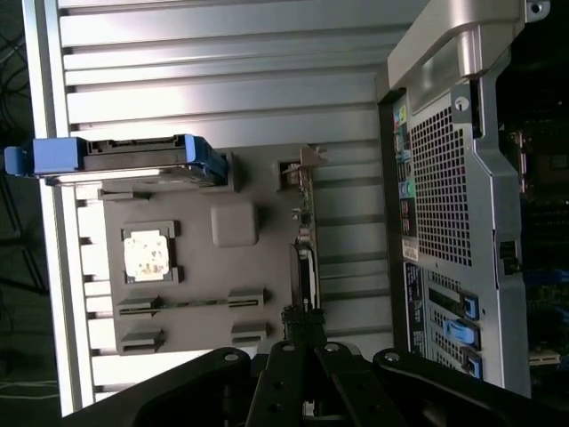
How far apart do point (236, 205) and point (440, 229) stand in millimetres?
160

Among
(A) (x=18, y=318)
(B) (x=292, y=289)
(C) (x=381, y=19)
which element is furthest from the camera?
(A) (x=18, y=318)

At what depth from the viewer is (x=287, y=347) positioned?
10.9cm

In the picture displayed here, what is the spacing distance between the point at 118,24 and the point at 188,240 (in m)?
0.24

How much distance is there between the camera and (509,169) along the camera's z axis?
8.05 inches

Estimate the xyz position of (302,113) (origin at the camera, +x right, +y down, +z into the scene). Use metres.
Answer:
(0.020, -0.109, 0.365)

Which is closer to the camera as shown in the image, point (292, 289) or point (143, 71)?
point (292, 289)

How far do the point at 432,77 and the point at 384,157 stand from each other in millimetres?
101

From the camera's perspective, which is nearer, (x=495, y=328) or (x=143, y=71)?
(x=495, y=328)

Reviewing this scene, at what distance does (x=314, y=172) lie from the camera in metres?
0.37

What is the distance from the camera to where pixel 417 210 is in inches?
12.32

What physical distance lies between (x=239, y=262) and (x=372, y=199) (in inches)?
6.08

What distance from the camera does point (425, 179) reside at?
294 mm

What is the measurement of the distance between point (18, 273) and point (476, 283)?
4.655 ft

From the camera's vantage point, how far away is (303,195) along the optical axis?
30.7cm

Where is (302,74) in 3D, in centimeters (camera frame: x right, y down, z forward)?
(2.0, -15.0, 36.4)

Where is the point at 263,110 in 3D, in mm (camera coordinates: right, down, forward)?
(-21, -112, 365)

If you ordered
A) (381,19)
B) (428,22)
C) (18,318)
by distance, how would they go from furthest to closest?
(18,318), (381,19), (428,22)

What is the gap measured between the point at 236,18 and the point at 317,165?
0.712 feet

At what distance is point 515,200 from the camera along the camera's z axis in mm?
202

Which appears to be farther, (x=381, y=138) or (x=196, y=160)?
(x=381, y=138)

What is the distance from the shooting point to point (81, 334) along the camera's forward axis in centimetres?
36.9

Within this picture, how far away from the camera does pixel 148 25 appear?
362mm
